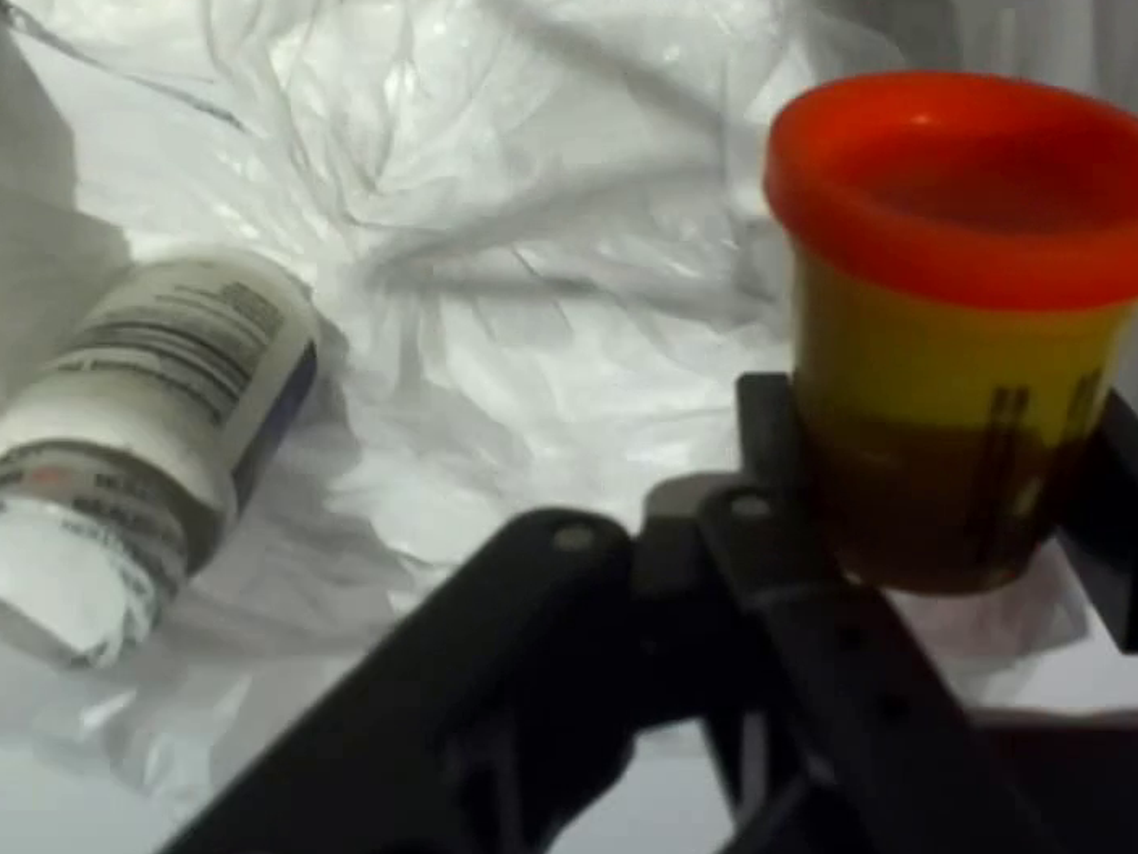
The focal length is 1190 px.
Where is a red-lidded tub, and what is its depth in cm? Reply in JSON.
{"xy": [983, 321], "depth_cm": 11.9}
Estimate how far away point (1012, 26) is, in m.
0.195
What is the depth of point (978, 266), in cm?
11.6
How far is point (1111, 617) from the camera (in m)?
0.144
